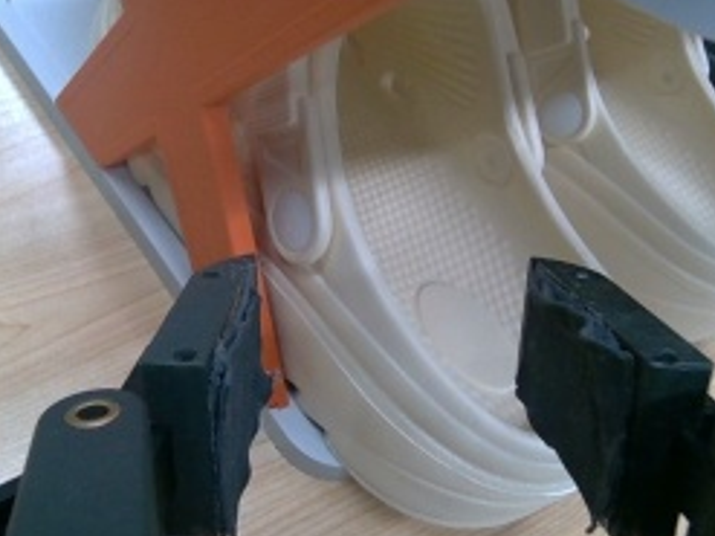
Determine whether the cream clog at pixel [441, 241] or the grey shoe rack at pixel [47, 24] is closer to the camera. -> That's the cream clog.
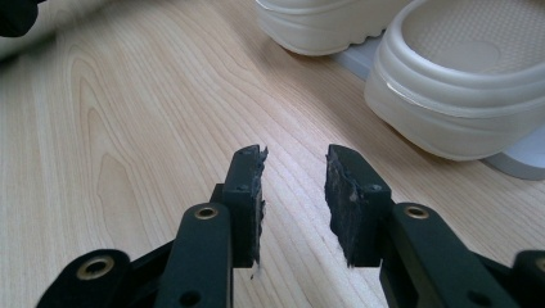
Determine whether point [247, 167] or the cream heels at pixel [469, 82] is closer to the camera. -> That's point [247, 167].
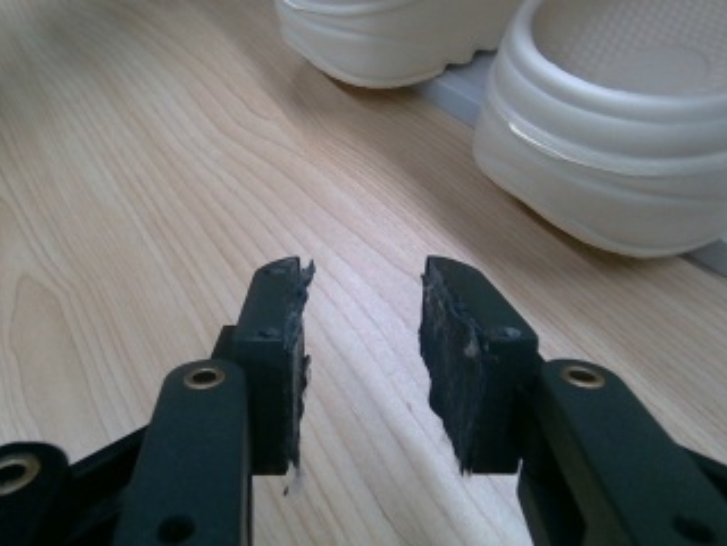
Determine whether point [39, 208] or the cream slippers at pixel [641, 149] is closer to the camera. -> That's the cream slippers at pixel [641, 149].
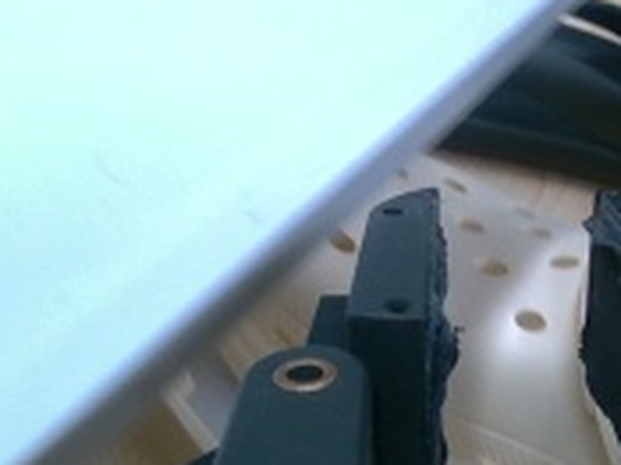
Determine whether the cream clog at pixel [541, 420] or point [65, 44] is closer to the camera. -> That's point [65, 44].
